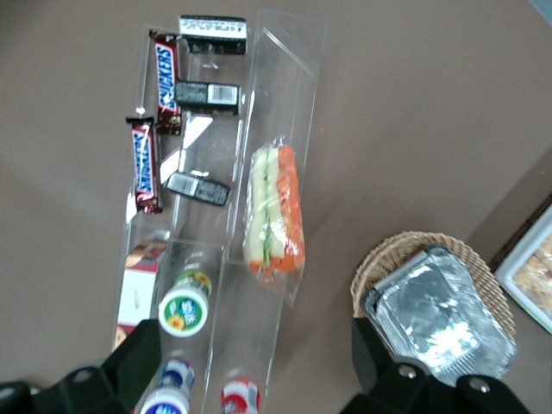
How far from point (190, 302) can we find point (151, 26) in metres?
0.404

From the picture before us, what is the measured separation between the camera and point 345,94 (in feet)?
1.727

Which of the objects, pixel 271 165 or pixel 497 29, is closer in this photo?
pixel 271 165

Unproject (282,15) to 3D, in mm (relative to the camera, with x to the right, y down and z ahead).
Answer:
(4, -294, 503)

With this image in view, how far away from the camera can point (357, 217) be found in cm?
55.3

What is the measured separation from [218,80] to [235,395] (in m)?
0.432

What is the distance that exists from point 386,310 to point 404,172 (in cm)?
22.4

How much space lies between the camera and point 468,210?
0.568 meters

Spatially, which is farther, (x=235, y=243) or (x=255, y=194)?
(x=235, y=243)

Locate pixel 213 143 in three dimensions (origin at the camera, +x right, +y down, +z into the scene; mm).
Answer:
(-103, -100, 517)

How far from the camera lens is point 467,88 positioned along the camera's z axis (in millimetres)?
541

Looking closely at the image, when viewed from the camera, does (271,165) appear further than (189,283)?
No

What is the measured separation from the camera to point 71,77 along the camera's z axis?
49.0 centimetres

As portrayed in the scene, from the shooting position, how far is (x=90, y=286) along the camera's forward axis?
1.741 feet

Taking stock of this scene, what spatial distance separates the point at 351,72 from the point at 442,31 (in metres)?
0.161

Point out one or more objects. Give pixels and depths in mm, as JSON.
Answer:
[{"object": "sandwich", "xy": [274, 211], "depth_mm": 320}, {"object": "silver foil container", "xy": [440, 320], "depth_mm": 528}]

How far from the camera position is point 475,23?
0.529 meters

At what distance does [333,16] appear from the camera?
51.0cm
